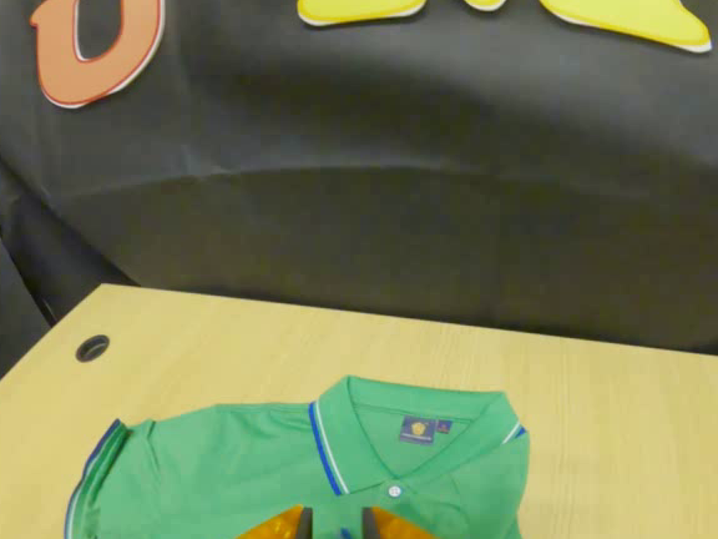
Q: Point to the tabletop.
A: (x=640, y=437)
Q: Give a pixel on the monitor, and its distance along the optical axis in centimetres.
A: I don't see any monitor in this image.
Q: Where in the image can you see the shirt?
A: (x=216, y=474)
